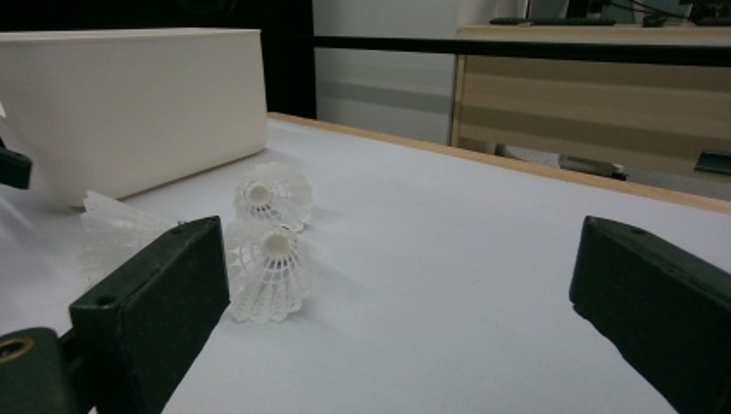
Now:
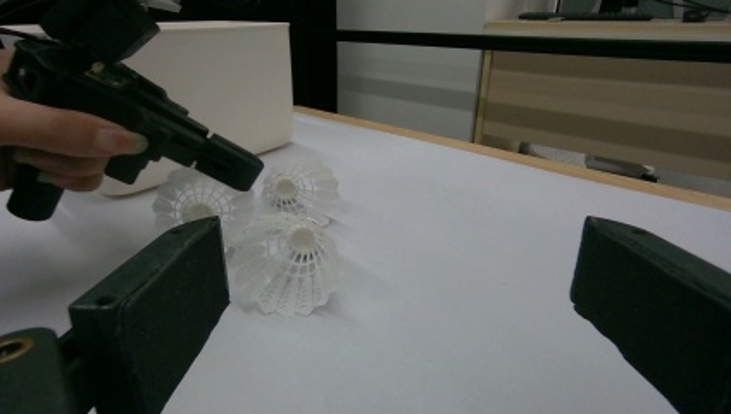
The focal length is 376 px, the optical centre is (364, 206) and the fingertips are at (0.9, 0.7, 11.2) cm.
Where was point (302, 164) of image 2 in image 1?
[276, 171]
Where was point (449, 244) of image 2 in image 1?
[425, 246]
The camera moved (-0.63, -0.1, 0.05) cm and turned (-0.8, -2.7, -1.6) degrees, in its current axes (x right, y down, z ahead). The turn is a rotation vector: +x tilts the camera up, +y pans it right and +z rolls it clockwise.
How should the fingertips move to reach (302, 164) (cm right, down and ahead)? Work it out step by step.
Same point in image 1: (276, 171)
Lens distortion: small
Corrected for the turn = (276, 171) rotated by (0.8, 2.7, 1.6) degrees = (295, 164)
Disparity in x = 295 - 302 = -7 px, too small to triangulate
Depth: about 32.6 cm
Right of the camera = (x - centre x) * depth / focal length = (302 - 364) * 32.6 / 376 = -5.4 cm
Down from the camera = (y - centre y) * depth / focal length = (164 - 206) * 32.6 / 376 = -3.6 cm
Offset = (right, down, depth) - fingertips = (-5.4, -3.6, 32.6) - (0.9, 0.7, 11.2) = (-6.3, -4.3, 21.4) cm
Would closing now pinch that exact spot? no
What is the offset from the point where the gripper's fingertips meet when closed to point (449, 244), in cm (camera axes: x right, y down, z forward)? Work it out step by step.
Same point in image 1: (425, 246)
Lens distortion: small
Corrected for the turn = (425, 246) rotated by (0.8, 2.7, 1.6) degrees = (442, 243)
Disparity in x = 442 - 449 = -7 px, too small to triangulate
Depth: about 29.0 cm
Right of the camera = (x - centre x) * depth / focal length = (449 - 364) * 29.0 / 376 = 6.6 cm
Down from the camera = (y - centre y) * depth / focal length = (244 - 206) * 29.0 / 376 = 2.9 cm
Offset = (right, down, depth) - fingertips = (6.6, 2.9, 29.0) - (0.9, 0.7, 11.2) = (5.7, 2.2, 17.8) cm
Would closing now pinch that exact spot? no
